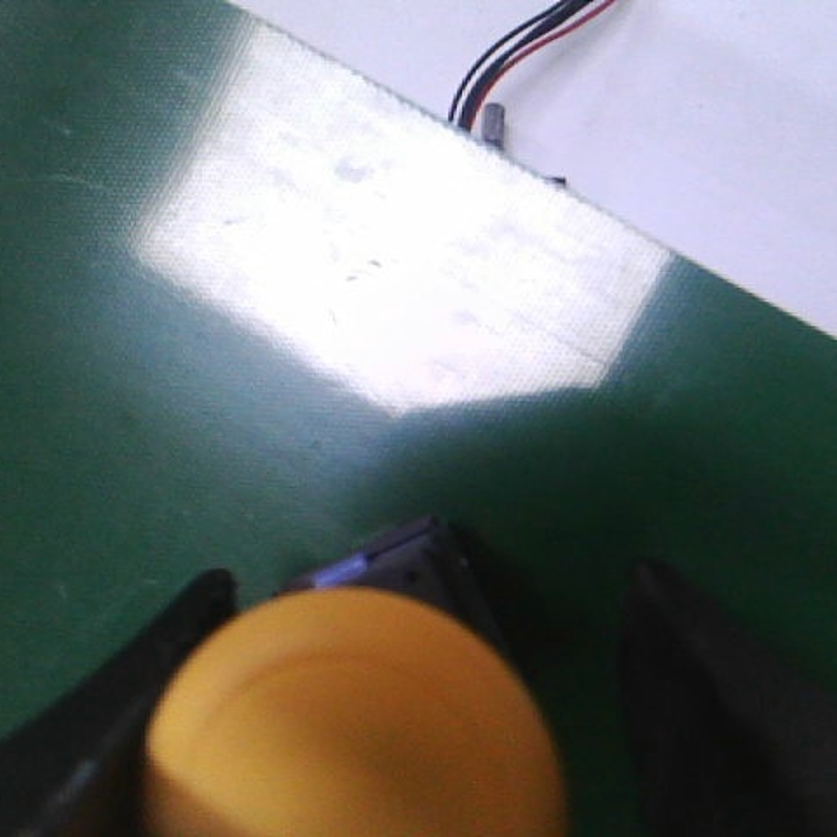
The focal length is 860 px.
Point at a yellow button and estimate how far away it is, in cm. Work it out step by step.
Location: (339, 714)
Opposite edges: (156, 712), (537, 712)
Size in pixels = 537 - 156 = 381 px
Actual size ≈ 3.9 cm
Distance = focal length × actual size / size in pixels = 860 × 3.9 / 381 = 8.8 cm
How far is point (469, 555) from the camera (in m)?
0.147
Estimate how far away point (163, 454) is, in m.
0.153
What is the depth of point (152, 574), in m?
0.151
